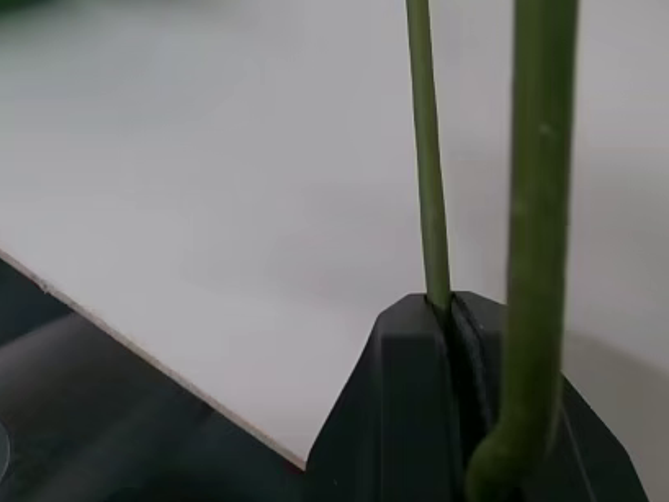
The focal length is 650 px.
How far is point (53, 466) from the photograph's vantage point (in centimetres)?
30.2

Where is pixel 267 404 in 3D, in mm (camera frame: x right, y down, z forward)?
(-13, 31, 129)

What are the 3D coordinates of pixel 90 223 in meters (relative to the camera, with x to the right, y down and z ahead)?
(-0.054, -0.006, 0.146)

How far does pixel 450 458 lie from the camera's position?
0.062 m

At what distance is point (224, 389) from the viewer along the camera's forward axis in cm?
13.2

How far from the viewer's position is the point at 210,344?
13.4cm

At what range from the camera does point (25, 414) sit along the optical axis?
30.2cm

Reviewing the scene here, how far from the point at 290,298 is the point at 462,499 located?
0.245 ft

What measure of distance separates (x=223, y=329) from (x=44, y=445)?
213 mm

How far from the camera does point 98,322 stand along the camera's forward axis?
5.60 inches

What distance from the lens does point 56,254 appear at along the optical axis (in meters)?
0.146

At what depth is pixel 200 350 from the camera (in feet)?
0.441

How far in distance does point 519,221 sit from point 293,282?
0.080m

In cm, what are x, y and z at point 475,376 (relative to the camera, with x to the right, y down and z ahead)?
(1.6, 1.4, 7.2)

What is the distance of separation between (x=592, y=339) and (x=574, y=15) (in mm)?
80

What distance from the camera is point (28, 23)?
0.506 feet

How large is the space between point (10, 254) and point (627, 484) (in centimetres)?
13.6
